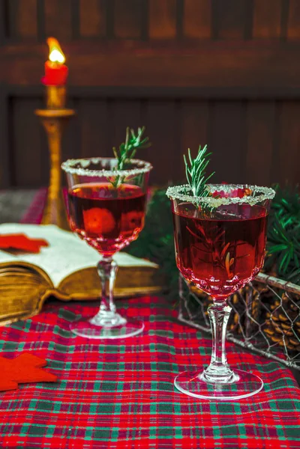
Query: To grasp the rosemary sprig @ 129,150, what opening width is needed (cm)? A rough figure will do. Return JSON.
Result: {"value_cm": 2}
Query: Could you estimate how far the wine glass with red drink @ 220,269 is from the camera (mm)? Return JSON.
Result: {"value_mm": 732}
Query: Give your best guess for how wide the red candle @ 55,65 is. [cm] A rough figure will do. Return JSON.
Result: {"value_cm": 2}
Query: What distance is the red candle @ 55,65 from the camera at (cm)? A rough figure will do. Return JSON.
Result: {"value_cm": 100}
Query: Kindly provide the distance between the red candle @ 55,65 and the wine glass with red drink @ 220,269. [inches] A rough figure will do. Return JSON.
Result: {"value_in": 14}
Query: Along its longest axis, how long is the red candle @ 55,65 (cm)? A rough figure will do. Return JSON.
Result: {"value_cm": 5}
